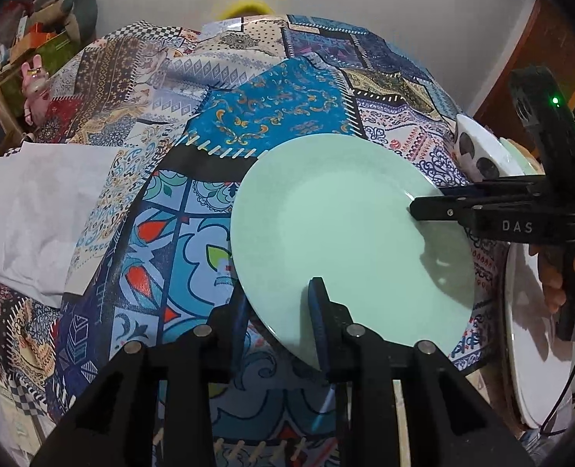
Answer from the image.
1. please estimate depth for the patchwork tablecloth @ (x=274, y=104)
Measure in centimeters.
About 23.4 cm.
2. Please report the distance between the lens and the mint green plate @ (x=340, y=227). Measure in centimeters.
About 15.5 cm.
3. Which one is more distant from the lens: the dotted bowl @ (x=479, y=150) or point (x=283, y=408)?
The dotted bowl @ (x=479, y=150).
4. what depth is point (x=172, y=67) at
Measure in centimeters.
About 28.2 cm.
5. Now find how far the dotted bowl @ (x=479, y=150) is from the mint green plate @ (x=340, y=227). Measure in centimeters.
About 20.2 cm.
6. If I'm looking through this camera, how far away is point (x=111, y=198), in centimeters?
About 20.5 cm.
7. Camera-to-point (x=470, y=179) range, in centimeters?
About 22.3 cm.
